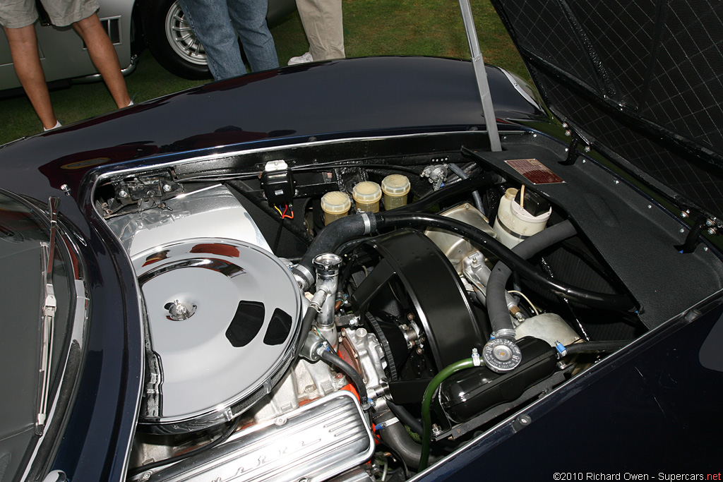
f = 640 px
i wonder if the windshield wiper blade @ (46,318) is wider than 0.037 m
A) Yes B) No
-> B
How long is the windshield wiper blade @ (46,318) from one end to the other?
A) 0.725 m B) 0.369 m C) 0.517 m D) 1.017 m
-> B
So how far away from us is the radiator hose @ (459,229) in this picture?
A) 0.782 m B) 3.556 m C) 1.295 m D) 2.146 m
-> C
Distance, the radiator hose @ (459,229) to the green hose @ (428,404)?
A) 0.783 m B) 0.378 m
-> B
